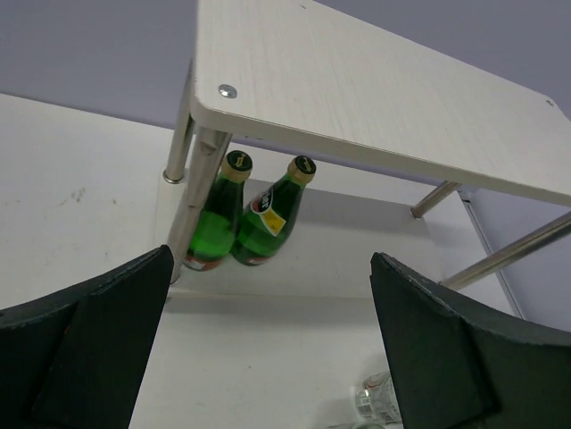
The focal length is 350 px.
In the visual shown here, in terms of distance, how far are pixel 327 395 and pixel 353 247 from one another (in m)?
0.23

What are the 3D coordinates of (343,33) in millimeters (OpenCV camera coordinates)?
(57, -176, 334)

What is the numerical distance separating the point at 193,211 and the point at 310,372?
12.74 inches

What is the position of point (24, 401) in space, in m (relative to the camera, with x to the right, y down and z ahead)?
(-0.052, 0.037, 0.069)

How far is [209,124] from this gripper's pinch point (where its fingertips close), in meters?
0.11

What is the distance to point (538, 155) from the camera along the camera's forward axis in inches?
14.34

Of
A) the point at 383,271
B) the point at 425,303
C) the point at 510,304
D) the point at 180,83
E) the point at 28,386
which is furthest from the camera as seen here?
the point at 510,304

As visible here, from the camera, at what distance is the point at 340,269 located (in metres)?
0.54

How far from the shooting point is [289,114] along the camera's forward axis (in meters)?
0.23

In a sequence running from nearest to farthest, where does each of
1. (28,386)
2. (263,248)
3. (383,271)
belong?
(28,386) → (383,271) → (263,248)

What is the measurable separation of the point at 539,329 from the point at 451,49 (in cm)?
64.4

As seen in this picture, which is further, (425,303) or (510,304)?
(510,304)

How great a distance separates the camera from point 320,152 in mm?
244

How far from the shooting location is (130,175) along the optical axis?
21.97 inches

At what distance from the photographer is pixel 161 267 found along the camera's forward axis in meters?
0.14

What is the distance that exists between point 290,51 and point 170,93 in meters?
0.37

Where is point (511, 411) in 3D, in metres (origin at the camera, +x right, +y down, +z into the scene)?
(0.040, 0.035, 0.061)

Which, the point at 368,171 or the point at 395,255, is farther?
the point at 368,171

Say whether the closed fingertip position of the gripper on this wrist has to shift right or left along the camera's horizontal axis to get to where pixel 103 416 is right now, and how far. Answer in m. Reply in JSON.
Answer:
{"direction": "left", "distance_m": 0.044}

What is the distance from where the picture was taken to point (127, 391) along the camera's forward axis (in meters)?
0.11

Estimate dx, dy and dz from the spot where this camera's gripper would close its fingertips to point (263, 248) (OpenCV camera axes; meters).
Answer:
(-0.020, 0.021, 0.288)

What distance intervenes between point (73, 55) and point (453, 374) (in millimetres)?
624

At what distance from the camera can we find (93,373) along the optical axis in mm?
90

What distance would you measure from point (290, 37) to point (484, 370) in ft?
0.94

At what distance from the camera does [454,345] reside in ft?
0.25

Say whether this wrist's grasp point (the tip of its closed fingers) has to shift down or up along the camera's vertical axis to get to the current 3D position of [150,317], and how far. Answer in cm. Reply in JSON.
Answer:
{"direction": "down", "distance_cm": 1.9}

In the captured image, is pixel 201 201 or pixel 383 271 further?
pixel 201 201
